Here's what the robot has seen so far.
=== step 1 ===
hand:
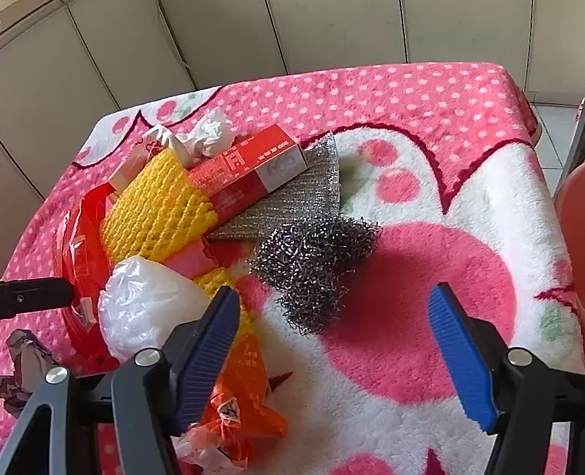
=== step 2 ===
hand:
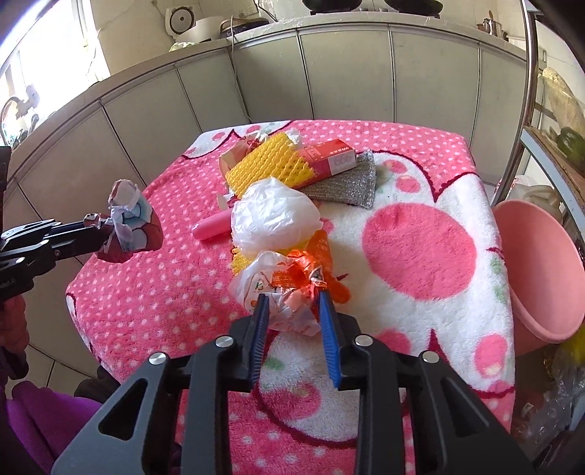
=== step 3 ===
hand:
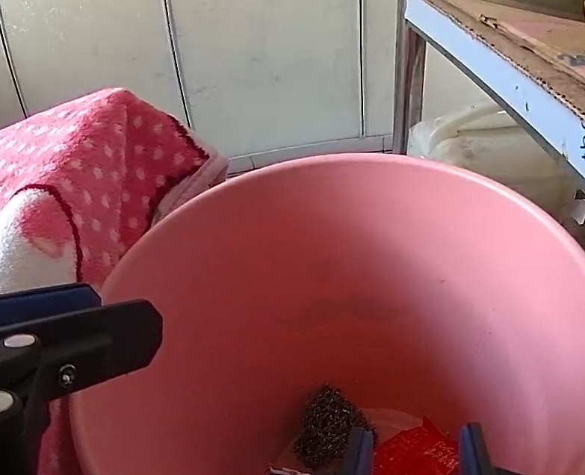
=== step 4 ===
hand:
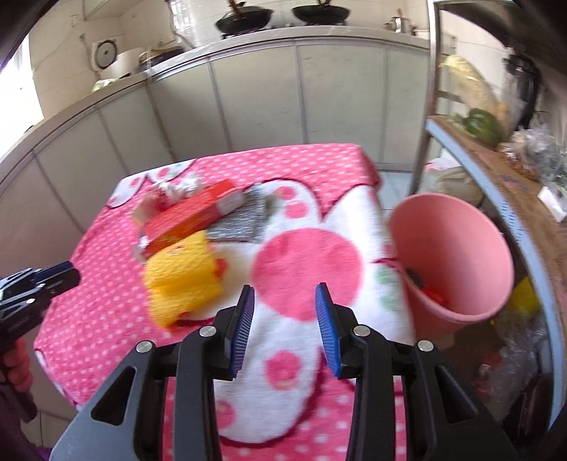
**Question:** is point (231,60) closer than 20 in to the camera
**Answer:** no

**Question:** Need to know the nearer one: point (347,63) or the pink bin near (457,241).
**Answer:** the pink bin near (457,241)

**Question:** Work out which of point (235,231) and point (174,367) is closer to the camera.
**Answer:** point (174,367)

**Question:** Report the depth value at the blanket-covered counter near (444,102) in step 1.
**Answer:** 10 in

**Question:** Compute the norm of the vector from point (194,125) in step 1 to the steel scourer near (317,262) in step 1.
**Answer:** 10 in

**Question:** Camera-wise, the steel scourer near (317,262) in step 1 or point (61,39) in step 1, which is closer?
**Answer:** the steel scourer near (317,262) in step 1

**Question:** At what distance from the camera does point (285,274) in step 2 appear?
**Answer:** 5 in

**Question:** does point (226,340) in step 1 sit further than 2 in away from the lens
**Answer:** yes

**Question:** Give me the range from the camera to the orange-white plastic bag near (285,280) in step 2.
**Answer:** 5 in

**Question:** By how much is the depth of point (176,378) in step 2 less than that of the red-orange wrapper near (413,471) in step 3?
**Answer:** 9 in

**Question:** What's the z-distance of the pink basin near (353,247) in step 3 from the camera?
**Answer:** 11 in

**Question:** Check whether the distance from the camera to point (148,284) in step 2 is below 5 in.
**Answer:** no

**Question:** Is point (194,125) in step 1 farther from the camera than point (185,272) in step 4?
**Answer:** yes

